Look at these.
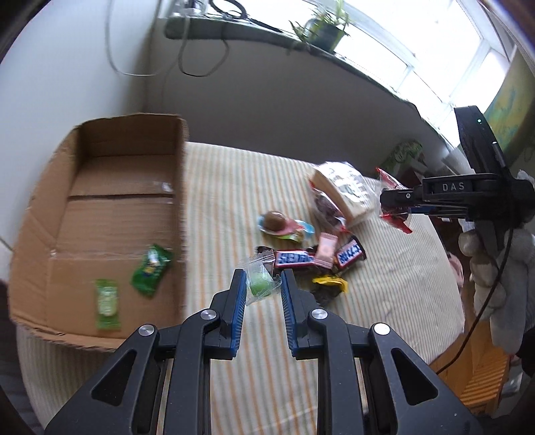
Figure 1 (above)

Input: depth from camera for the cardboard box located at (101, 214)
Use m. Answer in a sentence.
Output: The cardboard box located at (101, 214) appears at a camera distance of 0.191 m.
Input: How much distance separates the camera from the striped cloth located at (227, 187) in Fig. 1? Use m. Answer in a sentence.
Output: The depth of the striped cloth located at (227, 187) in Fig. 1 is 0.275 m.
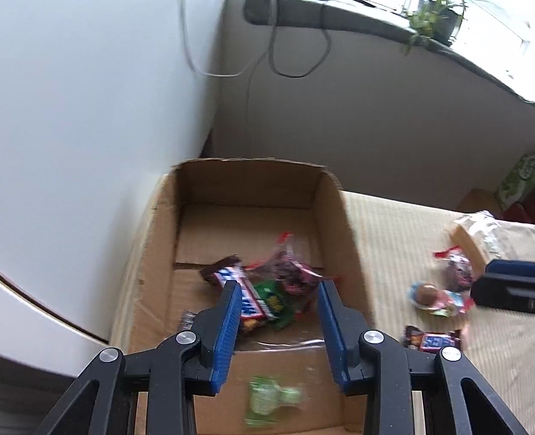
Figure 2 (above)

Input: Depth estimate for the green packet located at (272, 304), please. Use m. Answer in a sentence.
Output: From the lens, the green packet located at (272, 304) is about 0.230 m away.
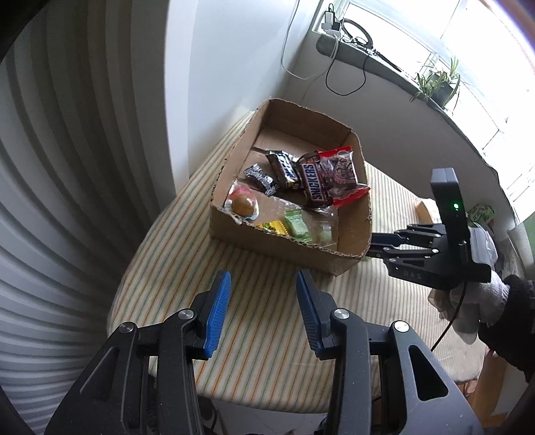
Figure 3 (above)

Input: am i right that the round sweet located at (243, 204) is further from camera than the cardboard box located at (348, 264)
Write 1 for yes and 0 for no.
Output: 1
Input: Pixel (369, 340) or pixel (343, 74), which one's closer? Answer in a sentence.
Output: Depth-wise, of pixel (343, 74) and pixel (369, 340), the nearer is pixel (369, 340).
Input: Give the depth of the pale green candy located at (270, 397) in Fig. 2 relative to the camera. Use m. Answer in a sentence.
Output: The estimated depth of the pale green candy located at (270, 397) in Fig. 2 from the camera is 0.186 m.
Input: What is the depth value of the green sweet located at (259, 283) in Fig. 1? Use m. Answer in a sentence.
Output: The z-distance from the camera to the green sweet located at (259, 283) in Fig. 1 is 0.116 m.
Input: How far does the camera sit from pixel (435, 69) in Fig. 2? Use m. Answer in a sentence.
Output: The z-distance from the camera to pixel (435, 69) in Fig. 2 is 0.474 m.
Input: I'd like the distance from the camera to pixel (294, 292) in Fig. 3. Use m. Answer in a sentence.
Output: Pixel (294, 292) in Fig. 3 lies at roughly 0.213 m from the camera.
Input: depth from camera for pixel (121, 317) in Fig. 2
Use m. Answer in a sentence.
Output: The distance between the lens and pixel (121, 317) in Fig. 2 is 0.226 m.
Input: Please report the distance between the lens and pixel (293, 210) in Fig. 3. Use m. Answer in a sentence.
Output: From where the picture was taken, pixel (293, 210) in Fig. 3 is about 0.256 m away.
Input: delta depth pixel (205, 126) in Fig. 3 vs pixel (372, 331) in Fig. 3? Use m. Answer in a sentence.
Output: The depth of pixel (205, 126) in Fig. 3 minus the depth of pixel (372, 331) in Fig. 3 comes out to 0.171 m.
